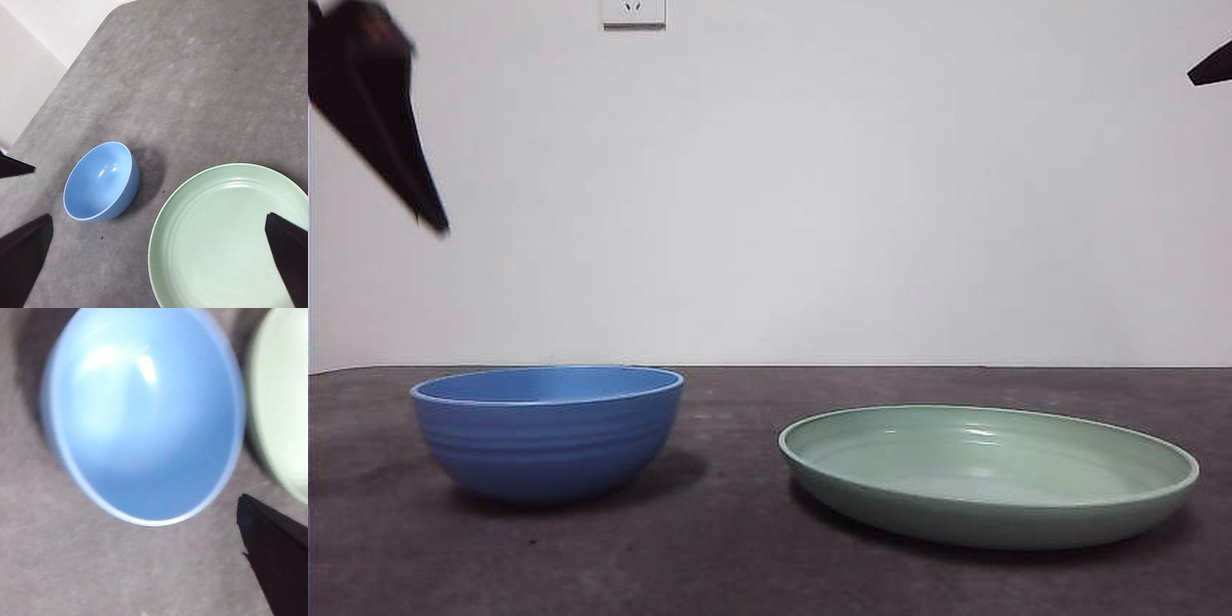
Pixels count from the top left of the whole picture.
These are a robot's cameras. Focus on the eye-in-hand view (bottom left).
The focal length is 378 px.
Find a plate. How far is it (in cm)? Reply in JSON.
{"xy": [305, 394], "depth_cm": 37.8}
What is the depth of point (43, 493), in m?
0.234
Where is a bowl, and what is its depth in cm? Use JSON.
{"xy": [147, 403], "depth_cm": 26.9}
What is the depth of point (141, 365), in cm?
26.7
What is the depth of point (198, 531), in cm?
29.6
